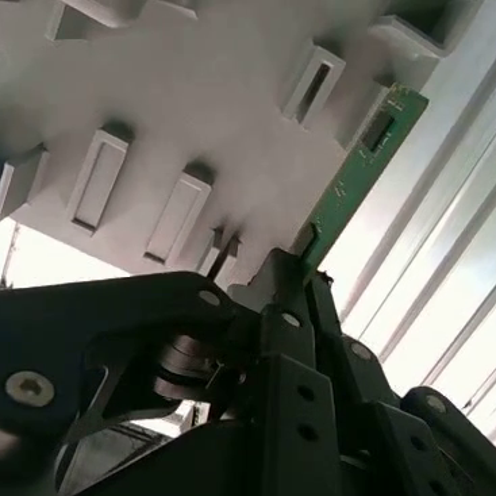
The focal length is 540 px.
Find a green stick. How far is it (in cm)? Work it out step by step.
Pixel: (358, 169)
Edge pixels: (300, 258), (413, 91)
Size in the image = √((413 - 300)² + (258 - 91)²) = 202 px
Physical size ≈ 5.8 cm
Distance from the camera = focal length · physical size / size in the image = 540 · 5.8 / 202 = 15.5 cm
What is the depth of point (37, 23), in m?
0.26
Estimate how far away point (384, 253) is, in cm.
32.1
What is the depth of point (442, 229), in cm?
31.3
